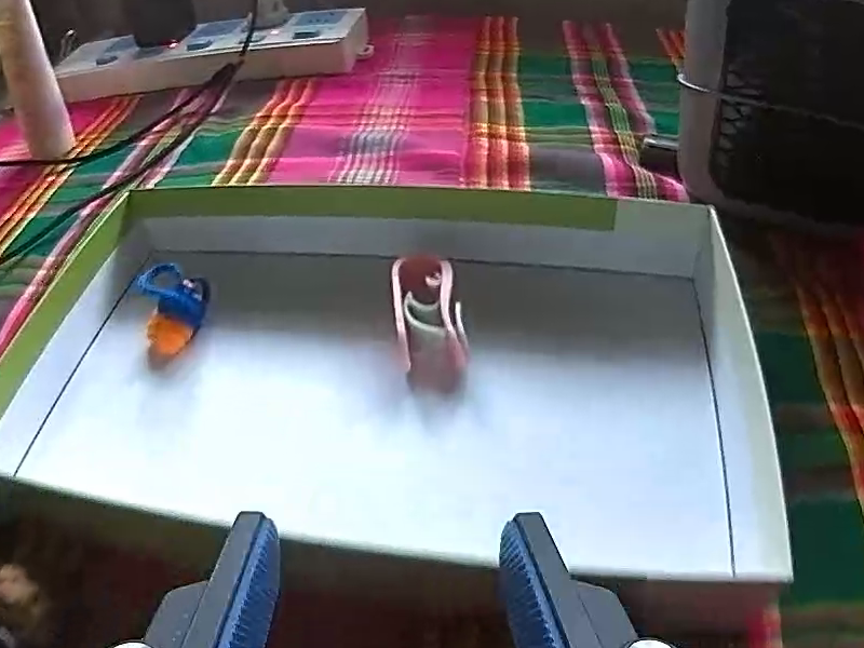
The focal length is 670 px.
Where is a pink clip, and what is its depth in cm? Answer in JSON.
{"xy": [427, 314], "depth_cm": 22.9}
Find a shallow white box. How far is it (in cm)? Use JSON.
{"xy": [606, 406], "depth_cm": 20.8}
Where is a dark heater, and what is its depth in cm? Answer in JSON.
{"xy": [817, 41], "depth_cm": 19.5}
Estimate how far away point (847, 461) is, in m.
0.181
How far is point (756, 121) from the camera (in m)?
0.227
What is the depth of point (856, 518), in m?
0.167
